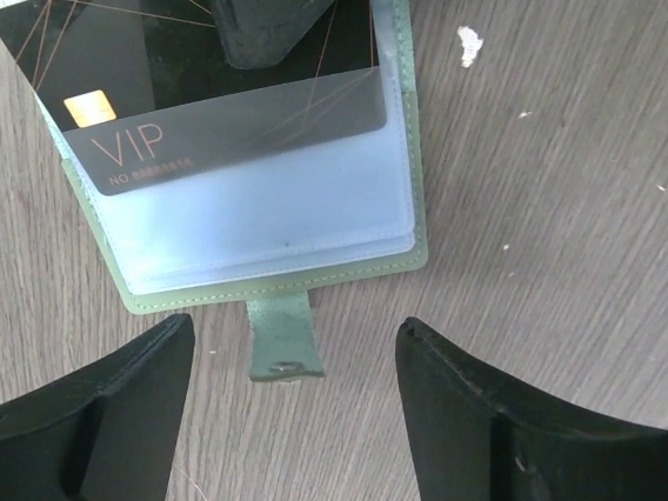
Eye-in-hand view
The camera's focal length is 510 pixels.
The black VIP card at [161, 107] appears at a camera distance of 5.2 inches.
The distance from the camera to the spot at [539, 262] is 7.1 inches.
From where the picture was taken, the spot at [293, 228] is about 6.1 inches away.
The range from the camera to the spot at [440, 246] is 6.9 inches.
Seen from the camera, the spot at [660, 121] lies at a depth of 6.3 inches.
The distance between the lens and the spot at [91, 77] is 4.9 inches.
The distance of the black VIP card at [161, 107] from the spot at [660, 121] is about 5.7 inches.
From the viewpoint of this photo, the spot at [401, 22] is 5.2 inches away.
